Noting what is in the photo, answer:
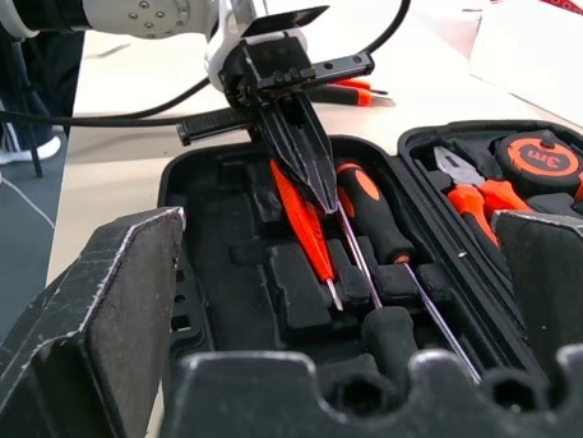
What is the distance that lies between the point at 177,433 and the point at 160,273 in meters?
0.048

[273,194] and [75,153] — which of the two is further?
[75,153]

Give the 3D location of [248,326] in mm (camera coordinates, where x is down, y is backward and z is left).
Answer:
(49, -234, 19)

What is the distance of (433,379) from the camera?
0.048 m

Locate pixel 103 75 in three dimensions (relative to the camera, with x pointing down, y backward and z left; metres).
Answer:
(-0.128, -0.452, 0.167)

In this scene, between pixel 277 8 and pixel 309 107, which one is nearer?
pixel 277 8

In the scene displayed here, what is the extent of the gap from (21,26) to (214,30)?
0.112 meters

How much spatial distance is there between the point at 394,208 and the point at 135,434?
0.782 feet

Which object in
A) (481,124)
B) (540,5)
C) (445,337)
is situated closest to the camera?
(445,337)

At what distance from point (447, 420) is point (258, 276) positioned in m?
0.218

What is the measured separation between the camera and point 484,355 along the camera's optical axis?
216 millimetres

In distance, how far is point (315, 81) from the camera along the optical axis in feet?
0.894

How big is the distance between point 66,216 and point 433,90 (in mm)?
335

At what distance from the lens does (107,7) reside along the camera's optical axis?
0.973 ft

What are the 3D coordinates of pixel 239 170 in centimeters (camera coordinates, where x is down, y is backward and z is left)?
(-3.0, -31.3, 3.2)

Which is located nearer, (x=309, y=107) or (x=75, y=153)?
(x=309, y=107)

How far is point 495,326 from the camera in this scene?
0.715 feet

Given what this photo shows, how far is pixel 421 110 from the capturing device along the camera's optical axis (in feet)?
1.432

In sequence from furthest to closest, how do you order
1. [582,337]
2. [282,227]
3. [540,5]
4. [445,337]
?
1. [540,5]
2. [282,227]
3. [445,337]
4. [582,337]

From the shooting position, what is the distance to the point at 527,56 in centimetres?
44.5

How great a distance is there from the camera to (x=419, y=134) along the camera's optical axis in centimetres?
34.4

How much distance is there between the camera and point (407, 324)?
21.9 centimetres

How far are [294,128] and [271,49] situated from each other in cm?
4.4
